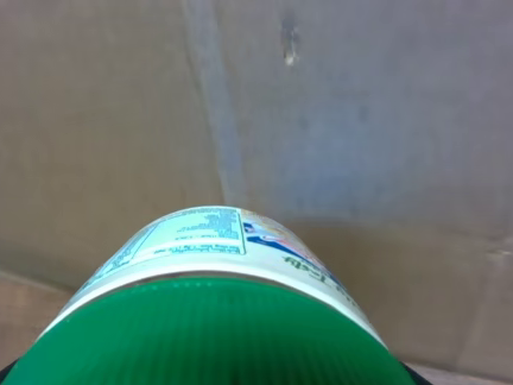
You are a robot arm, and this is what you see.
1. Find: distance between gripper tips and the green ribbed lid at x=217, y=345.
About 4.1 cm.
